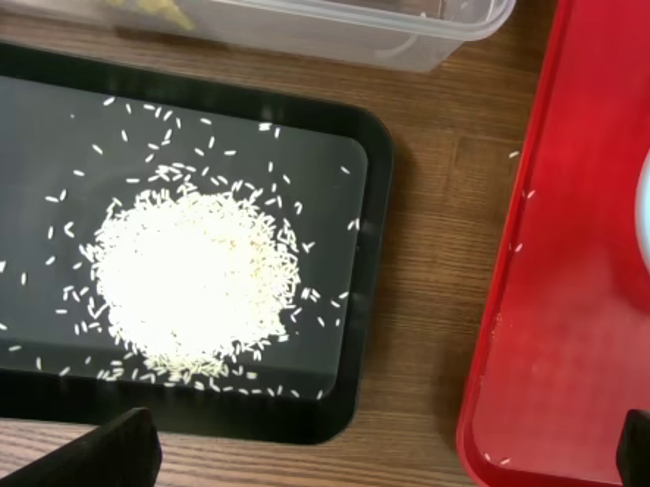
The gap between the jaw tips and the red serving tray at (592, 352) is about 26.9cm.
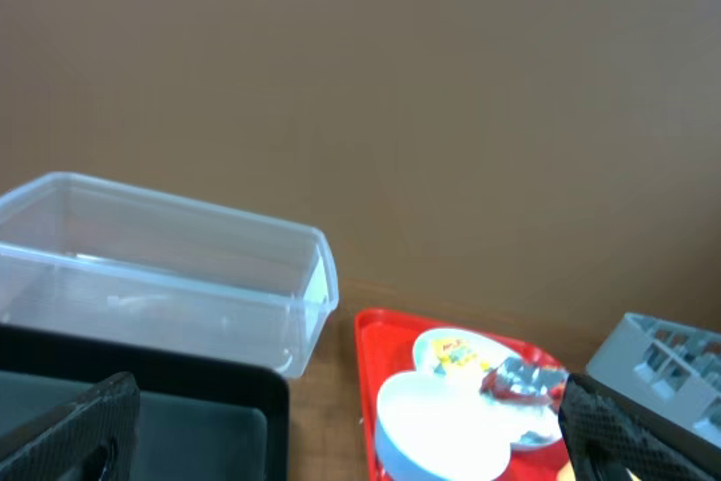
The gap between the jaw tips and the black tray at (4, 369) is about 37.3cm.
